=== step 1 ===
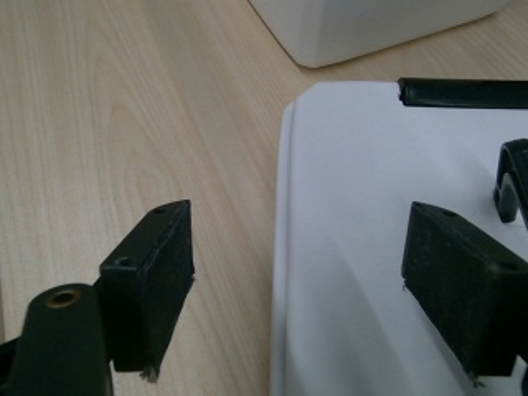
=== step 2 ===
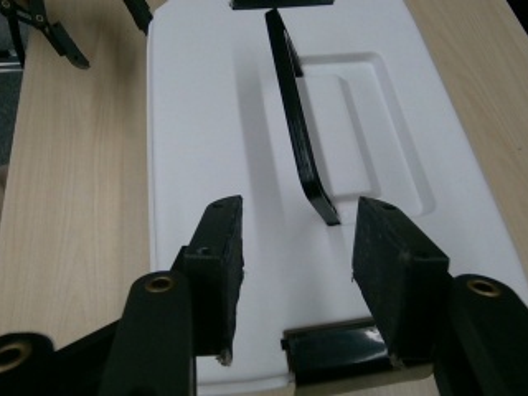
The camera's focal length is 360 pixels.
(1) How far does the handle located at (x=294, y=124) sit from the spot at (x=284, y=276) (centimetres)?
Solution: 6.8
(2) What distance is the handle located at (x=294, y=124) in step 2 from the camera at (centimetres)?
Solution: 15.0
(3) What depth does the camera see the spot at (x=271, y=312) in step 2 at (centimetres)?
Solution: 15.6
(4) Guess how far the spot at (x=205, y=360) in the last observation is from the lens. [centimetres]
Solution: 14.7
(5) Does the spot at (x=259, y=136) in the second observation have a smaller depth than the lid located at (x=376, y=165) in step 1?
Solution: No.
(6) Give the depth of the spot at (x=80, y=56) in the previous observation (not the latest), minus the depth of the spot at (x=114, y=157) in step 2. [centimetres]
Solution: -12.1
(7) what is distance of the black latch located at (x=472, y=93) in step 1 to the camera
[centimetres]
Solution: 16.8
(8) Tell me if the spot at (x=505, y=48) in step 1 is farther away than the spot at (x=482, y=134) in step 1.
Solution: Yes.
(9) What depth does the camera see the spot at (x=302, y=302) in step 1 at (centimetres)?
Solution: 12.7
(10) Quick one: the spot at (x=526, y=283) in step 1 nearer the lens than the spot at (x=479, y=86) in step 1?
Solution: Yes.
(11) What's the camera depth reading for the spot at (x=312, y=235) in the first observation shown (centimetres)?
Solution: 13.9
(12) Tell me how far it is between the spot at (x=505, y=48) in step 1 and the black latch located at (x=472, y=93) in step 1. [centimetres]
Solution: 9.6
